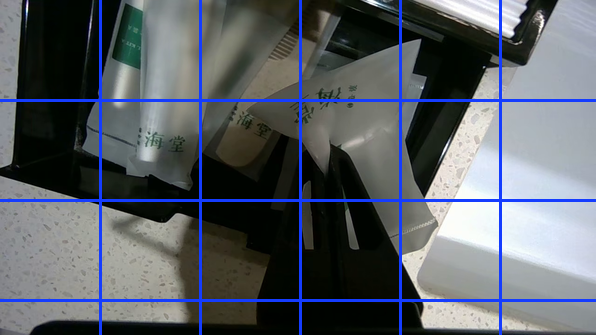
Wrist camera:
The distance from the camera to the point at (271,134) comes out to 7.0 inches.
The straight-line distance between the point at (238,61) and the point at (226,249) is 5.0 inches.
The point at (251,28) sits 6.5 inches from the camera.
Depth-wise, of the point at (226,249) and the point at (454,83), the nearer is the point at (454,83).
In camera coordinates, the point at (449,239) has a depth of 9.4 inches.
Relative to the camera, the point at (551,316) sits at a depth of 10.4 inches.
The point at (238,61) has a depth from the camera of 6.8 inches.
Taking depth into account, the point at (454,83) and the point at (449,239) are 5.1 inches apart.
